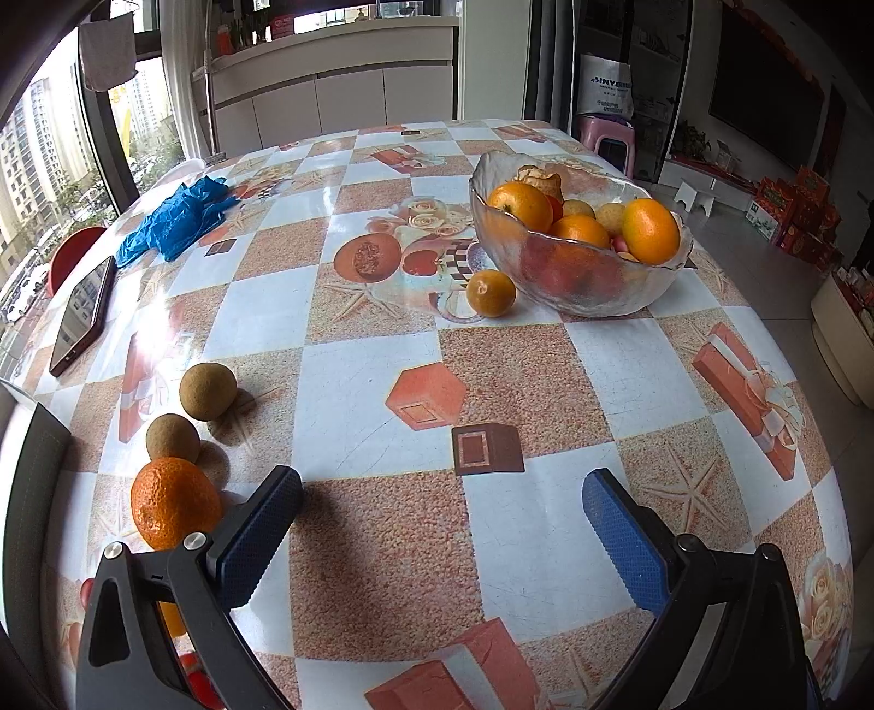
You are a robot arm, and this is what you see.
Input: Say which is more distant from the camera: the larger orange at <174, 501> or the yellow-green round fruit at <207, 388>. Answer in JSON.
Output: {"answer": "yellow-green round fruit"}
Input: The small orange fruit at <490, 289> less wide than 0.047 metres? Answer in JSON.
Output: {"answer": true}
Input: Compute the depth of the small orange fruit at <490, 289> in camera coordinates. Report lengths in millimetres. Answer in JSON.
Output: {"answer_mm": 147}
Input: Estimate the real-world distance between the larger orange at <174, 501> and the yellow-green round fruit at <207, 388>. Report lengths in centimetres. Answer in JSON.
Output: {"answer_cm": 5.1}
